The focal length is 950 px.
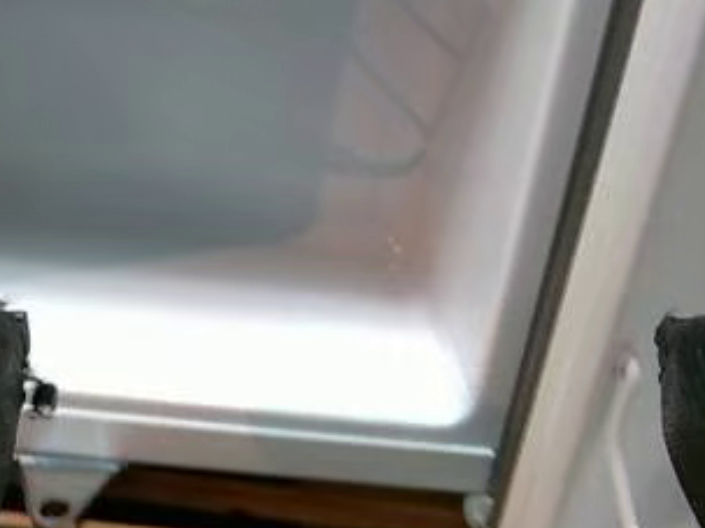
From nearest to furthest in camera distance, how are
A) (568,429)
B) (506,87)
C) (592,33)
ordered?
(568,429) < (592,33) < (506,87)

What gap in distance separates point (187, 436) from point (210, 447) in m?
0.01

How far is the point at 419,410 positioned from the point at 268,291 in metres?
0.13

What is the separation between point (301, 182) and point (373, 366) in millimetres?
158

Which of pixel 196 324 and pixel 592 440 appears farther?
pixel 196 324

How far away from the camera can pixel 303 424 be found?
1.352 ft

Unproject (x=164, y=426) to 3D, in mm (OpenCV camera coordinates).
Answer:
(-82, 70, 403)

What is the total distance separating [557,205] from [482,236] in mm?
60

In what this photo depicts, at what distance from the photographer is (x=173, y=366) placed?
1.412 ft

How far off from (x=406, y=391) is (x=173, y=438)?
0.11 metres

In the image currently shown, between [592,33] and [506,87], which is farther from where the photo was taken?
[506,87]

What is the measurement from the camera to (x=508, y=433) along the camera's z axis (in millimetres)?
401

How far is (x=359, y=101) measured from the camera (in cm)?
55.8

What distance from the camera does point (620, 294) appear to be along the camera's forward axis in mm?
266

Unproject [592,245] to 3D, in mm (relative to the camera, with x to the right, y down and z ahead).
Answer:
(67, -6, 273)

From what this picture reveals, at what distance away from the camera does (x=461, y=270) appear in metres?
0.46

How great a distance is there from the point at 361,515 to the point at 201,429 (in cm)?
8.7

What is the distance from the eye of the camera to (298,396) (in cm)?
42.1

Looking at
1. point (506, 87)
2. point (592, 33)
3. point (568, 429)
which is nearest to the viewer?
point (568, 429)

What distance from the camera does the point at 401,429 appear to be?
0.42 m

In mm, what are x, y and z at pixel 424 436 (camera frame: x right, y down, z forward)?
(30, 75, 418)

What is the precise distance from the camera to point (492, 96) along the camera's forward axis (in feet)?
1.44

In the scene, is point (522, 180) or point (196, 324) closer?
point (522, 180)
